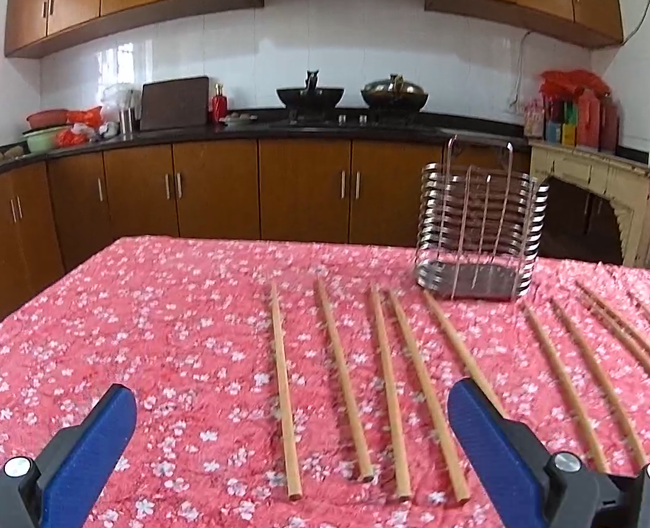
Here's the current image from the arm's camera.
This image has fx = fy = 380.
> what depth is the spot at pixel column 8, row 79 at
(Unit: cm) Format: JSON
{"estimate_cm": 151.6}
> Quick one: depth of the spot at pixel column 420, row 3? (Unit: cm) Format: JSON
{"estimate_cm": 166.5}
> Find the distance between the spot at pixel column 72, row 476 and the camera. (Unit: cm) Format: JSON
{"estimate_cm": 6.2}
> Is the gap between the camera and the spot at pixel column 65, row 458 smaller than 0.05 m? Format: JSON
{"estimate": false}
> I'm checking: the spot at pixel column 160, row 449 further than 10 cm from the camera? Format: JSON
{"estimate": true}
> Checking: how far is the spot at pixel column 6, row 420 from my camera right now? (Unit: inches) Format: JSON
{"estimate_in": 7.0}
